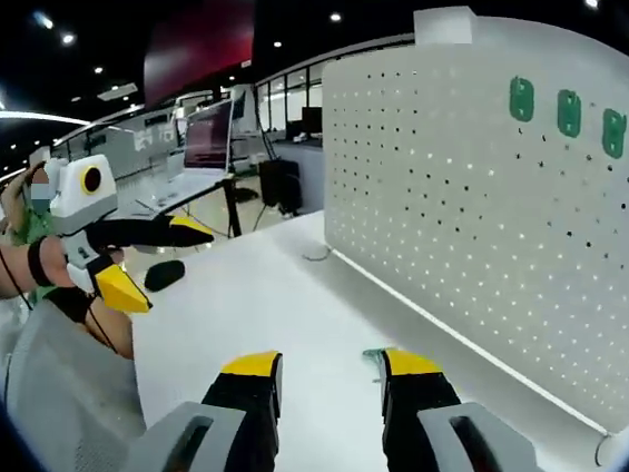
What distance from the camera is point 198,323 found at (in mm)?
321

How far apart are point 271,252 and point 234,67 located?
46.4cm

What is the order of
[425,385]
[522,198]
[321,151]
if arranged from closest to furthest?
[425,385] → [522,198] → [321,151]

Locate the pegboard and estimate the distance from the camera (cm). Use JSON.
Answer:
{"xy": [505, 224], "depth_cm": 18.3}

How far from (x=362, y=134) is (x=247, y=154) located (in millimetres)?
4580

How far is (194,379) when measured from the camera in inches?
9.22

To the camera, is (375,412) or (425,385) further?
(375,412)

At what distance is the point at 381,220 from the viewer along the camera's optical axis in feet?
1.129

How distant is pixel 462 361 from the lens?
0.234m

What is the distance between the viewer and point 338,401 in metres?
0.215

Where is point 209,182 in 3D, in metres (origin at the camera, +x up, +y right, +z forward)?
(0.164, -0.318, 0.650)

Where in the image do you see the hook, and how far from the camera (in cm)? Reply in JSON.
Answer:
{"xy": [372, 354], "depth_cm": 26.5}

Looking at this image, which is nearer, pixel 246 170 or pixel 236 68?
pixel 236 68

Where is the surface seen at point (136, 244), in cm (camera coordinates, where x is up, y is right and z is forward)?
(-0.7, -18.5, 19.2)

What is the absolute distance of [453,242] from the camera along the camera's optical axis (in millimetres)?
247

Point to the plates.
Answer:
(569, 112)

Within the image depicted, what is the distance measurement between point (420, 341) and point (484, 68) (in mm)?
345

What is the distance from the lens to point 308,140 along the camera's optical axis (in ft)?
8.841

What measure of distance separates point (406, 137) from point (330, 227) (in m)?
0.251

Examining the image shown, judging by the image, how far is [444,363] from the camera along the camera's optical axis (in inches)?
9.37
